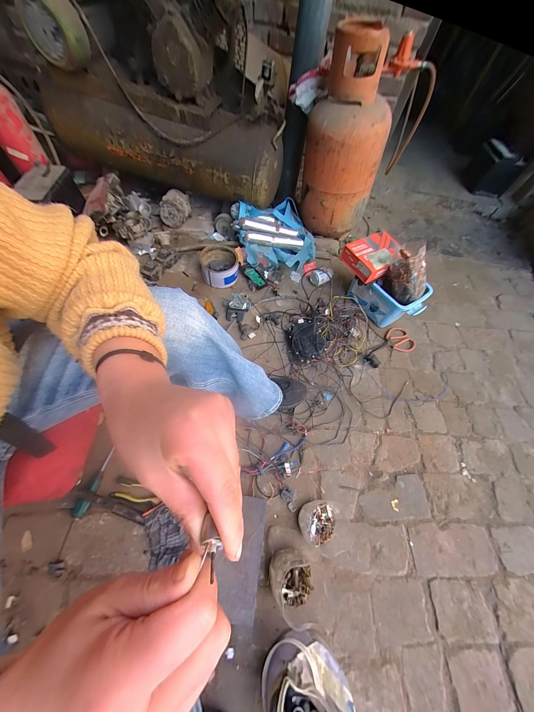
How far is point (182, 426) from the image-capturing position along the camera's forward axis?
13.2 centimetres

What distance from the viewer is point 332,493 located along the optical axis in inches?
25.79

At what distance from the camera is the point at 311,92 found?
0.86 m

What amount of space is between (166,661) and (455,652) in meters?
0.80

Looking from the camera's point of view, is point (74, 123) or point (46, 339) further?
point (74, 123)

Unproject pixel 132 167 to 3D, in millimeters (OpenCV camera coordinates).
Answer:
(-561, -785, 977)

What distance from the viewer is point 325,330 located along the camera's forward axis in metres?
0.85

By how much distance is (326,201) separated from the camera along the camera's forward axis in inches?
40.08

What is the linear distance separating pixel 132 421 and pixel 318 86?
4.206ft

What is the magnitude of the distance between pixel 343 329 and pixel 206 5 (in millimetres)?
941

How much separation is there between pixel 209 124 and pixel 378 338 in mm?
969

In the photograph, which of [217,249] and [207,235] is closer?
[217,249]

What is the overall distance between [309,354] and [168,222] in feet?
2.78

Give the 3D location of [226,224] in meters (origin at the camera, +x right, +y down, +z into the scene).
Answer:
(-0.187, -0.600, 1.074)

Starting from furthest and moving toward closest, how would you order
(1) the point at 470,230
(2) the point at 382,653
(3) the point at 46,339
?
(1) the point at 470,230
(2) the point at 382,653
(3) the point at 46,339

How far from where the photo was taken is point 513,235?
1.35 metres

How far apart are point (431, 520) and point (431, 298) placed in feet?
2.83

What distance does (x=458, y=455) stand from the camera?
73.6 centimetres

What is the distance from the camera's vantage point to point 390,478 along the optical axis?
2.254 ft

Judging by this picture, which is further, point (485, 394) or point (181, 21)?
point (485, 394)

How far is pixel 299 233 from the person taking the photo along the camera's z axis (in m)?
1.09

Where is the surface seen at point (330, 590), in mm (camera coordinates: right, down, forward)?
(150, 553, 553)

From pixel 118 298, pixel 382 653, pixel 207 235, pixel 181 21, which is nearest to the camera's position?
pixel 118 298
